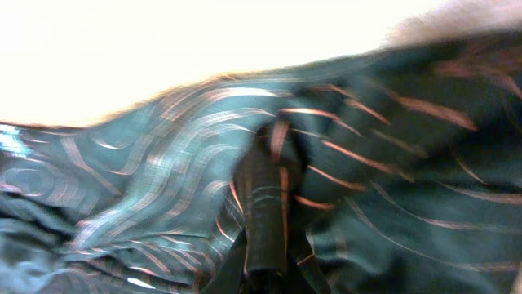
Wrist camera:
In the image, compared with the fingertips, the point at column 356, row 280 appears lower.
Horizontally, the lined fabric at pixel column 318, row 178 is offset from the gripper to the right.
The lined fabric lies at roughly 11cm from the camera.
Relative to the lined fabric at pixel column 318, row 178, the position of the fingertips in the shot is lower.
